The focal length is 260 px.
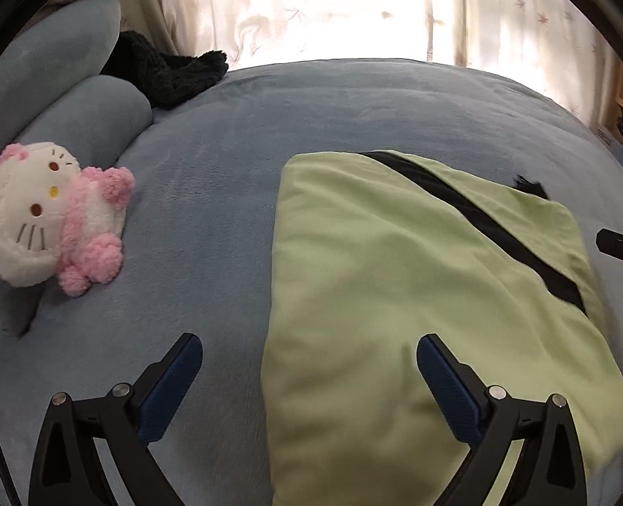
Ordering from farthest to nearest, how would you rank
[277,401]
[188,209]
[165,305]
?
[188,209]
[165,305]
[277,401]

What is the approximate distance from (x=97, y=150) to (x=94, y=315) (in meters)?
0.33

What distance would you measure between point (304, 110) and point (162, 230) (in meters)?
0.29

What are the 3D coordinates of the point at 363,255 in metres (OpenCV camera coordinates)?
(0.030, 0.001, 0.149)

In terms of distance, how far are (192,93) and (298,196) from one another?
595mm

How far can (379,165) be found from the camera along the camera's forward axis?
0.651ft

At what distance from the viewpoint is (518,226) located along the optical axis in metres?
0.16

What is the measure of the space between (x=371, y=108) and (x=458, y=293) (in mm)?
355

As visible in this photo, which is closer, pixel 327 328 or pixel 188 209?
pixel 327 328

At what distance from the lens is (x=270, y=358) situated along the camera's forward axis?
122 mm

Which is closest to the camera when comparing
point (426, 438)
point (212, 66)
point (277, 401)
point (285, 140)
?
point (426, 438)

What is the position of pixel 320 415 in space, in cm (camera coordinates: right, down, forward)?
(0.4, 7.3, 10.1)

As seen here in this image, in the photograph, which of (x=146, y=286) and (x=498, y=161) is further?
(x=498, y=161)

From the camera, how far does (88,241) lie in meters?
0.21

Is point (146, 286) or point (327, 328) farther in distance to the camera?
point (146, 286)

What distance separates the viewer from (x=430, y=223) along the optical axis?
0.16 metres

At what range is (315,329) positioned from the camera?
12.6 cm

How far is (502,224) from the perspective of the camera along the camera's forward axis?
0.525 feet

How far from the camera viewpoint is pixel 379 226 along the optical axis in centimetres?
16.1

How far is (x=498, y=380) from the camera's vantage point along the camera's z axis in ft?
0.32

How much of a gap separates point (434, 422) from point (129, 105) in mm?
677

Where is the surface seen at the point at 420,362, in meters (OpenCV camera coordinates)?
(0.050, 0.049, 0.102)

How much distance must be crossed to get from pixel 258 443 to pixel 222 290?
120mm
